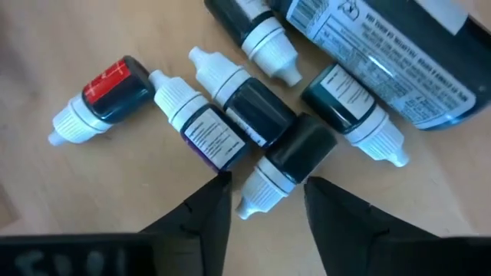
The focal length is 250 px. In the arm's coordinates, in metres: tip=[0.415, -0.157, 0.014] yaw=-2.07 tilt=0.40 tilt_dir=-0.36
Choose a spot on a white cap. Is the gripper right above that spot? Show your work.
White cap: pixel (266, 186)
Going straight down, the gripper lands at: (270, 183)
Gap right in the picture ≈ -0.003 m
Gap up in the picture ≈ 0.001 m
Picture right, in the arm's axes = (cos(yaw), sin(yaw)) = (cos(-2.07), sin(-2.07)) = (-0.479, -0.878)
Picture up, in the arm's axes = (-sin(yaw), cos(yaw)) = (0.878, -0.479)
Move = gap right * picture right + gap up * picture up = -0.003 * (-0.479, -0.878) + 0.001 * (0.878, -0.479) = (0.002, 0.002) m
Goal = tip + move = (0.415, -0.157) + (0.002, 0.002) = (0.417, -0.155) m
Length of the move = sqrt(0.002^2 + 0.002^2) = 0.003 m
Lined up (within 0.02 m)? 0.003 < 0.02, so yes
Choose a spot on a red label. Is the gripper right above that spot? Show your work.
Red label: pixel (107, 80)
Going straight down, the gripper lands at: (270, 183)
Gap right in the picture ≈ -0.064 m
Gap up in the picture ≈ 0.042 m
Picture right, in the arm's axes = (cos(yaw), sin(yaw)) = (cos(-2.07), sin(-2.07)) = (-0.479, -0.878)
Picture up, in the arm's axes = (-sin(yaw), cos(yaw)) = (0.878, -0.479)
Move = gap right * picture right + gap up * picture up = -0.064 * (-0.479, -0.878) + 0.042 * (0.878, -0.479) = (0.068, 0.036) m
Goal = tip + move = (0.415, -0.157) + (0.068, 0.036) = (0.483, -0.121) m
Length of the move = sqrt(0.068^2 + 0.036^2) = 0.077 m
Lined up (within 0.02 m)? 0.077 >= 0.02, so no
